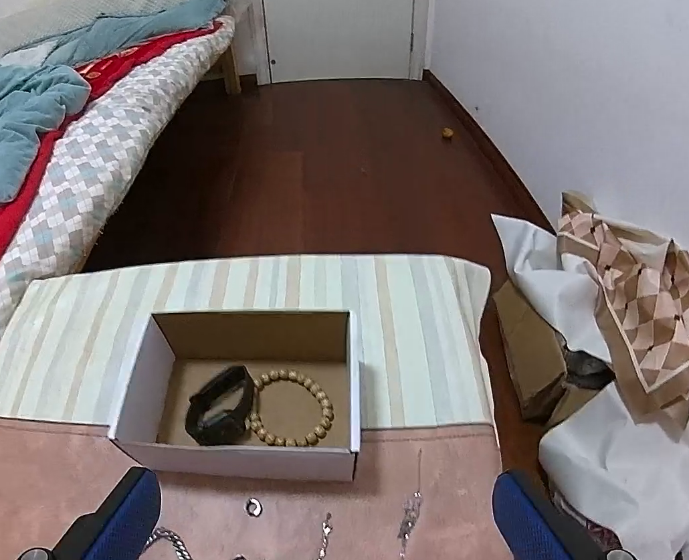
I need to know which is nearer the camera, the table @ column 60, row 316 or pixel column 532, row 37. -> the table @ column 60, row 316
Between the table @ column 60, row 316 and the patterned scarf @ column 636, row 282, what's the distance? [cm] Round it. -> around 93 centimetres
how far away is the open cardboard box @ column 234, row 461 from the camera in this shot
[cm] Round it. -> around 26 centimetres
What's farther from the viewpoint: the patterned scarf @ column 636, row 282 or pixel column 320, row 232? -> pixel column 320, row 232
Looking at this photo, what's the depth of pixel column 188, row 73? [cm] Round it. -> around 114 centimetres
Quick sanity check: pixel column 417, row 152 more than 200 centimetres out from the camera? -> no
